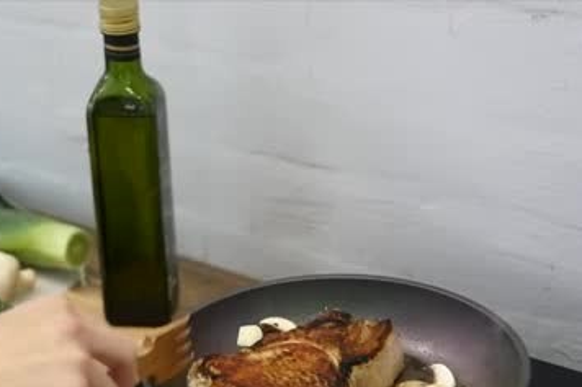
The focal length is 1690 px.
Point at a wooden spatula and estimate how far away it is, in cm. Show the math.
Location: (165, 351)
Edge pixels: (146, 379), (188, 317)
Span in pixels = sqrt((188 - 146)^2 + (379 - 317)^2) = 75 px
True span ≈ 5.1 cm
Depth = focal length * true span / span in pixels = 1690 * 5.1 / 75 = 114.9 cm
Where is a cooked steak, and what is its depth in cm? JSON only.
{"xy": [296, 382], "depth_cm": 112.8}
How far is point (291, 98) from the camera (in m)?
1.347
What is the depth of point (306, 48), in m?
1.317
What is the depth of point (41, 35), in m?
1.488
